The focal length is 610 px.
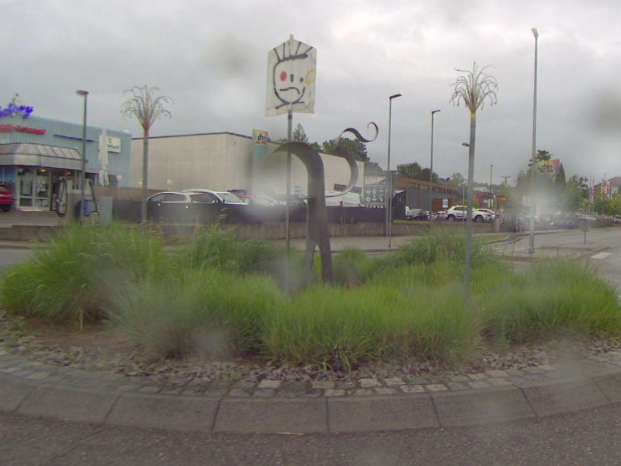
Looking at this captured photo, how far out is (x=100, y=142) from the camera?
42200mm

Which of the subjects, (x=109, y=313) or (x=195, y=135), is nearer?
(x=109, y=313)

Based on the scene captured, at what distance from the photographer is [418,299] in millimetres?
5933

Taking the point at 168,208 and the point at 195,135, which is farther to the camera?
the point at 195,135

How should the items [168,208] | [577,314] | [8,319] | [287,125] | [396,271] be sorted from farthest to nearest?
[168,208], [287,125], [396,271], [8,319], [577,314]

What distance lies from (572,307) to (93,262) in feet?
17.6

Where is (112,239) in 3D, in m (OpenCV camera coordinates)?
(-2.33, 0.07, 7.49)

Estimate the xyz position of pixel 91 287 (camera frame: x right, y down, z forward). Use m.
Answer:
(-2.47, 0.60, 7.23)

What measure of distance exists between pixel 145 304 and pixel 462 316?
2811 millimetres

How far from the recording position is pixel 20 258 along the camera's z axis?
7344 mm

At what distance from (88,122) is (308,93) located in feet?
127

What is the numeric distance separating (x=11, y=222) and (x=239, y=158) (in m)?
30.9

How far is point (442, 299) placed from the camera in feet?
17.9

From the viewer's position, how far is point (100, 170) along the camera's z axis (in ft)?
139

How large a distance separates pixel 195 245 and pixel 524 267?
5188 millimetres

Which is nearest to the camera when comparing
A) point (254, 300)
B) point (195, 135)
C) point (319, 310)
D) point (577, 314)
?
point (319, 310)

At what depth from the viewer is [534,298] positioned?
6.20 meters

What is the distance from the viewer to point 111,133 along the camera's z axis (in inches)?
1806

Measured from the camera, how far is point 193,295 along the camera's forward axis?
18.2 feet

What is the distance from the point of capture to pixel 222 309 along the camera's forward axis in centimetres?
548

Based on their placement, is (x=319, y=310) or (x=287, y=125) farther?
(x=287, y=125)

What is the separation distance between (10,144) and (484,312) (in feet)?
116

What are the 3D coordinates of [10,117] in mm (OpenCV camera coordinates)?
(-18613, -6955, 39885)
